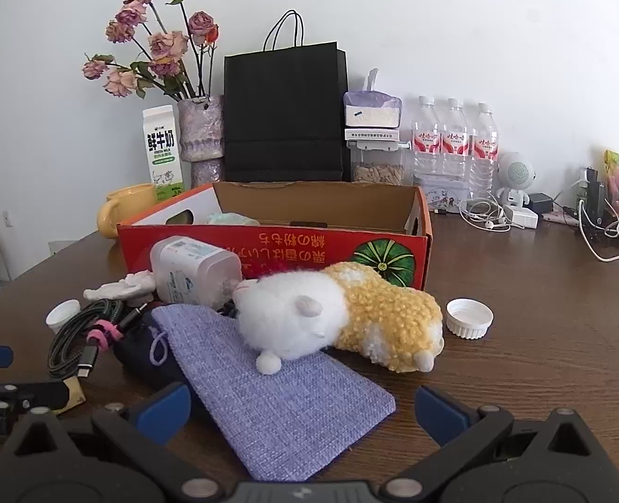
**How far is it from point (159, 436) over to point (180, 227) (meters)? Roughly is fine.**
Roughly 0.26 meters in a straight line.

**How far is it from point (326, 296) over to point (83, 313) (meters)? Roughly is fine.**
Roughly 0.23 meters in a straight line.

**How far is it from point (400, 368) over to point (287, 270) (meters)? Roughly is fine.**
Roughly 0.14 meters in a straight line.

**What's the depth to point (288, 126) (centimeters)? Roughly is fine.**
Close to 66 centimeters.

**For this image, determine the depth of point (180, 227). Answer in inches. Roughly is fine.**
Approximately 13 inches.

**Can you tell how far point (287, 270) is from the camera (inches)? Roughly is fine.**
12 inches or so.

